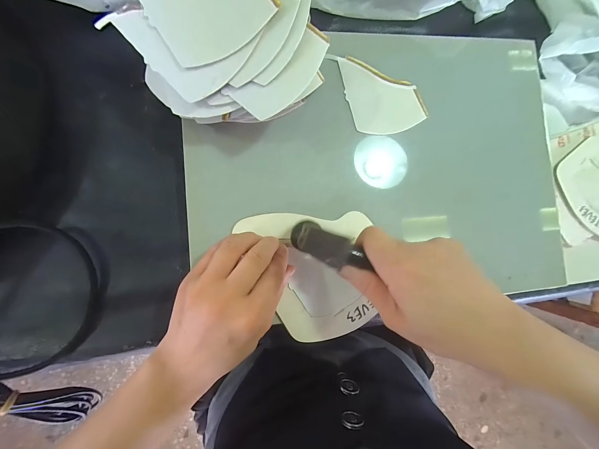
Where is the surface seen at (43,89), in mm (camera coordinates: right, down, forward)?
(-230, -121, 230)

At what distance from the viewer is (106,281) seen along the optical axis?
0.240 meters

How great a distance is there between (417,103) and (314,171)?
135 millimetres

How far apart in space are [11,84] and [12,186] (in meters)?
0.084

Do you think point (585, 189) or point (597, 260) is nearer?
point (585, 189)

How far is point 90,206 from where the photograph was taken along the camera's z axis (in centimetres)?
24.2

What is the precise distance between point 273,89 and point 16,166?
224 millimetres

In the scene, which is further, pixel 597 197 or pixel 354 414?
pixel 597 197

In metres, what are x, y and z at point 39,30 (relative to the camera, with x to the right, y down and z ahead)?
(-0.243, -0.181, 0.239)

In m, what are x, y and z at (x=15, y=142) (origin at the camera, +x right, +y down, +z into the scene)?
(-0.238, -0.069, 0.214)

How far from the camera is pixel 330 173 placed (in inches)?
10.19

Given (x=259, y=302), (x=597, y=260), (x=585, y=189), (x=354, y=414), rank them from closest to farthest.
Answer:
(x=259, y=302) → (x=354, y=414) → (x=585, y=189) → (x=597, y=260)

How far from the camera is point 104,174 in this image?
0.247 metres

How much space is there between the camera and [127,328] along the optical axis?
0.775 ft

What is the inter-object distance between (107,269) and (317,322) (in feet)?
0.671

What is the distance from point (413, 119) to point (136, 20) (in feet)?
0.842

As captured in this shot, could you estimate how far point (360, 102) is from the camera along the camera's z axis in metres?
0.264

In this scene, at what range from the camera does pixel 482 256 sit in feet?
1.156

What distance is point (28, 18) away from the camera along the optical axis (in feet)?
0.771

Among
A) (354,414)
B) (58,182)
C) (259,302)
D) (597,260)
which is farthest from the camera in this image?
(597,260)

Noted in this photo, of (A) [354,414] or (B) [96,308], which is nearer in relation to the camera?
(A) [354,414]

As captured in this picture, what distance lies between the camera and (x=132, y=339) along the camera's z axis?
0.234m

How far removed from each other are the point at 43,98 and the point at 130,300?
198mm
